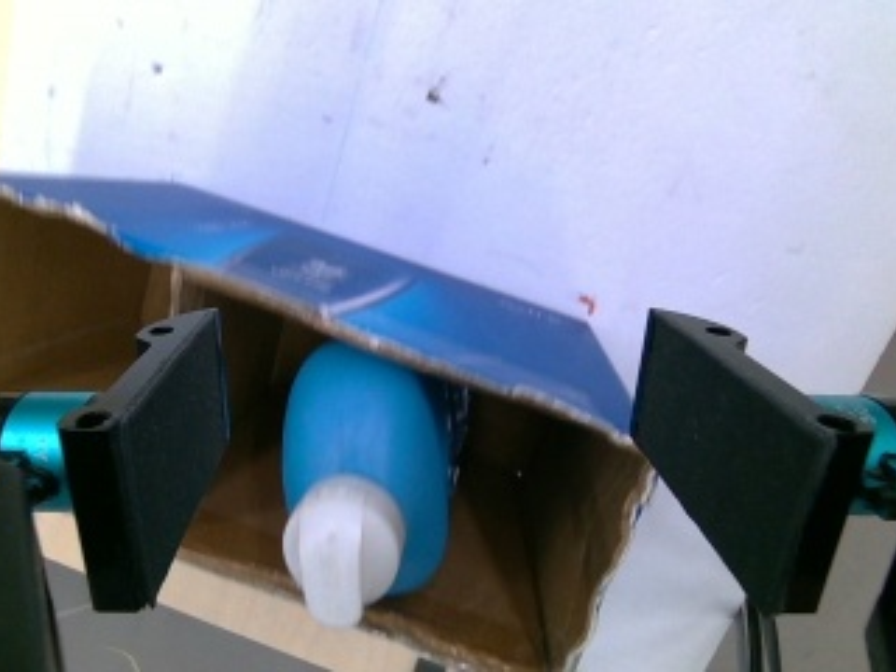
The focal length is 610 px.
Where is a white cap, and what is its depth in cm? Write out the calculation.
Location: (337, 553)
Endpoints: (304, 589), (386, 497)
Size in pixels = sqrt((386 - 304)**2 + (589 - 497)**2) = 123 px
Physical size ~ 3.3 cm
Depth = focal length * physical size / size in pixels = 610 * 3.3 / 123 = 16.4 cm
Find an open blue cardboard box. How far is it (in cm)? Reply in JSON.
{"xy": [247, 267], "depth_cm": 20.1}
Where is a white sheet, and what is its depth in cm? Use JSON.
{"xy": [569, 141], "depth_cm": 30.9}
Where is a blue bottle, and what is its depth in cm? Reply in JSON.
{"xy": [373, 449], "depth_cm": 18.4}
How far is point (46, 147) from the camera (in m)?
0.359
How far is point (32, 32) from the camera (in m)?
0.344
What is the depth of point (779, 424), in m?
0.072
